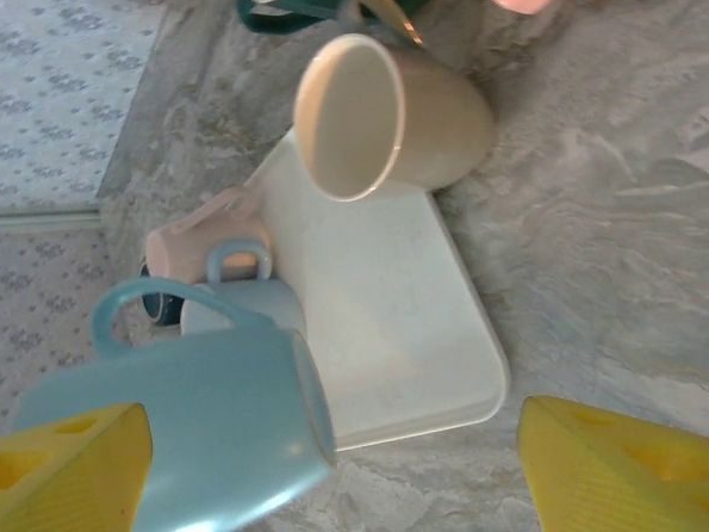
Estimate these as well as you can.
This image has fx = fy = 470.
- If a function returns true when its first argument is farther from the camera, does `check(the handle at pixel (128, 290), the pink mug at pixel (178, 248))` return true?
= no
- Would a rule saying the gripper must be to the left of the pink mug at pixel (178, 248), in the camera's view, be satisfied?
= no
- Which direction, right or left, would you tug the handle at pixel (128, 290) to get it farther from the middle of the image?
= left
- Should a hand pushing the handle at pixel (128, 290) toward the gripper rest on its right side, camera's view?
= no
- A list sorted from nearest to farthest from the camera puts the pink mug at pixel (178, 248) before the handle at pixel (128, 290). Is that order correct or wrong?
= wrong
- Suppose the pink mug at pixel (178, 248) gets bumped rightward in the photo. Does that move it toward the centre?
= yes
